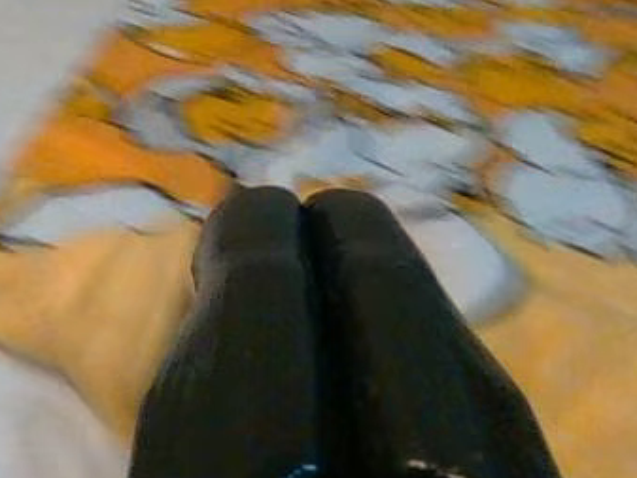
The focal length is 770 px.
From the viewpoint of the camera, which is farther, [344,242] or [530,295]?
[530,295]

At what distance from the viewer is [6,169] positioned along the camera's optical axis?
1.713ft

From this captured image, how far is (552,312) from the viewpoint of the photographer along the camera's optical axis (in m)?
0.368

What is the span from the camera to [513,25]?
3.202 feet

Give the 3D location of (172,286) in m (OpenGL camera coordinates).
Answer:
(-0.071, -0.023, -0.374)

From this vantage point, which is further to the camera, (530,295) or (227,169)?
(227,169)

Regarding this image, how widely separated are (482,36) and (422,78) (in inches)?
7.37

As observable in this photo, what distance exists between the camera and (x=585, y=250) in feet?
1.709

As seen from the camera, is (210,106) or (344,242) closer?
(344,242)

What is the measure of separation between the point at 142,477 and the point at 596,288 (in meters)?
0.455

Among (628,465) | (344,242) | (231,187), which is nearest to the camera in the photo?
(344,242)

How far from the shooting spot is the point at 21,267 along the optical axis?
1.290 ft

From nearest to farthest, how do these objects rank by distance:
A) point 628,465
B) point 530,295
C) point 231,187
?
1. point 628,465
2. point 530,295
3. point 231,187

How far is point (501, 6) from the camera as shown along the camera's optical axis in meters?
1.042

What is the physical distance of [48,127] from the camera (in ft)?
1.872

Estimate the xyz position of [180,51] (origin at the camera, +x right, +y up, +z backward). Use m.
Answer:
(-0.139, 0.189, -0.751)

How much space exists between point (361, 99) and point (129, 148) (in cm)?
23.8

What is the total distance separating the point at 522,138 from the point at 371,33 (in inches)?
11.29

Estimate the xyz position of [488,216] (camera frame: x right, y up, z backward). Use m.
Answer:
(0.116, 0.017, -0.542)

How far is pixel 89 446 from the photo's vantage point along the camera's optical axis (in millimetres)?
333

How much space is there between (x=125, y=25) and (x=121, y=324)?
53.3 centimetres

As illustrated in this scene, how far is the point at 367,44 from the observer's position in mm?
848

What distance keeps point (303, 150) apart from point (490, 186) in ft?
0.464
